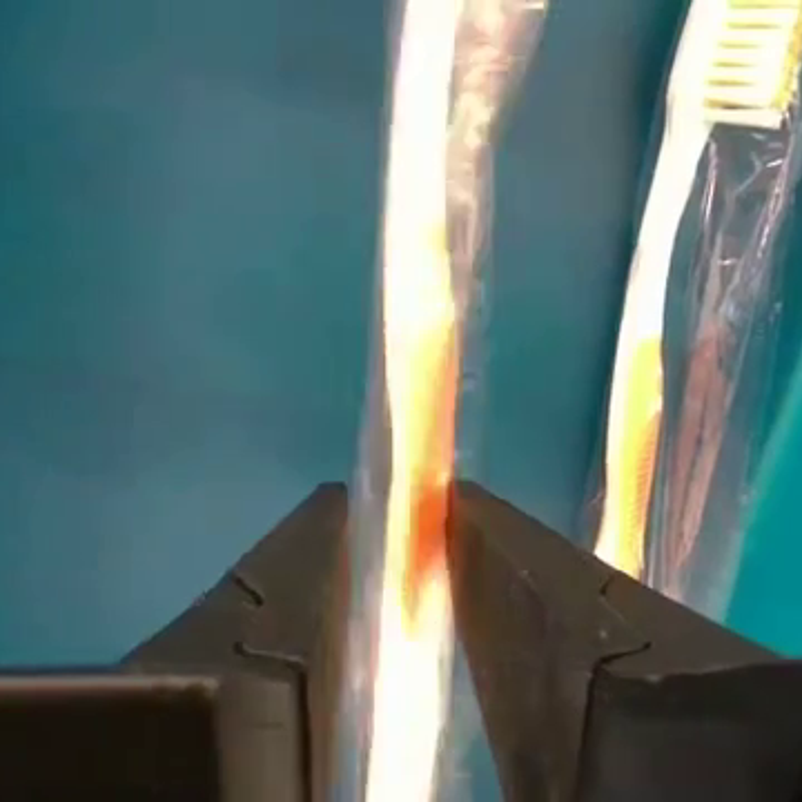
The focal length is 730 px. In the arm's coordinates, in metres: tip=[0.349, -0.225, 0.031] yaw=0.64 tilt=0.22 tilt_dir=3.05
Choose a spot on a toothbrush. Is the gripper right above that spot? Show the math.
Toothbrush: pixel (740, 47)
Going straight down, the gripper lands at: (415, 518)
Error right in the image ≈ 0.045 m
Error up in the image ≈ 0.069 m
Image right, in the arm's axes = (cos(yaw), sin(yaw)) = (cos(0.64), sin(0.64)) = (0.802, 0.597)
Image up, in the arm's axes = (-sin(yaw), cos(yaw)) = (-0.597, 0.802)
Move = error right × image right + error up × image up = 0.045 × (0.802, 0.597) + 0.069 × (-0.597, 0.802) = (-0.005, 0.082) m
Target = tip + move = (0.349, -0.225) + (-0.005, 0.082) = (0.344, -0.143) m
Length of the move = √((-0.005)² + 0.082²) = 0.082 m
Lined up (within 0.02 m)? 0.082 ≥ 0.02, so no
